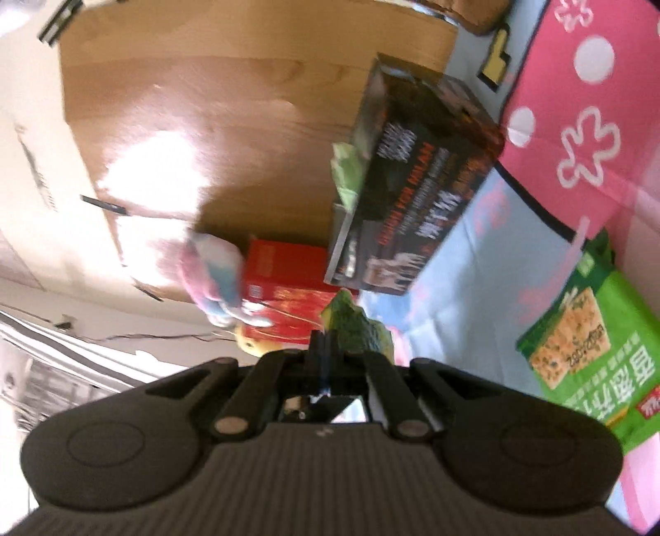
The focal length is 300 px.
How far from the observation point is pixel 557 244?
11.2 cm

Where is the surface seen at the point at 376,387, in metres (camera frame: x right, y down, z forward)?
(0.014, 0.031, 0.072)

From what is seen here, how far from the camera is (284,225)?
20.90 inches

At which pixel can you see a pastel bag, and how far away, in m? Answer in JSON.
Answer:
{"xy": [215, 272], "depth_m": 0.483}

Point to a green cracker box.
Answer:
(586, 342)

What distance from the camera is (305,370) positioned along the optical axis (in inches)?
3.62

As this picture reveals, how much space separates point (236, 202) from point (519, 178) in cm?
43.6

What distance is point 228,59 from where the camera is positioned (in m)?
0.289

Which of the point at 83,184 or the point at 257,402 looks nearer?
the point at 257,402

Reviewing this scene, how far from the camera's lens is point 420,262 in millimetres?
261

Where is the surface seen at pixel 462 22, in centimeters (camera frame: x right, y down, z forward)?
(13.8, -23.8, 20.7)

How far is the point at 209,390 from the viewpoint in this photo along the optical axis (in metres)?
0.067

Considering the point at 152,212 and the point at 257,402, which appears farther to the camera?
the point at 152,212

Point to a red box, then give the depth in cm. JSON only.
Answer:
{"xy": [285, 289], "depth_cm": 49.4}

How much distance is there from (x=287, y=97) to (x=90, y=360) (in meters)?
1.072

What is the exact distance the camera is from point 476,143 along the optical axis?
0.162 m

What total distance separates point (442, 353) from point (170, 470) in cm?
20.4

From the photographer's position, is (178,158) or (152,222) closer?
(178,158)

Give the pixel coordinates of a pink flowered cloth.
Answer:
[586, 103]

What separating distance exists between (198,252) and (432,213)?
405 mm

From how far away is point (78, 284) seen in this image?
72.6 centimetres
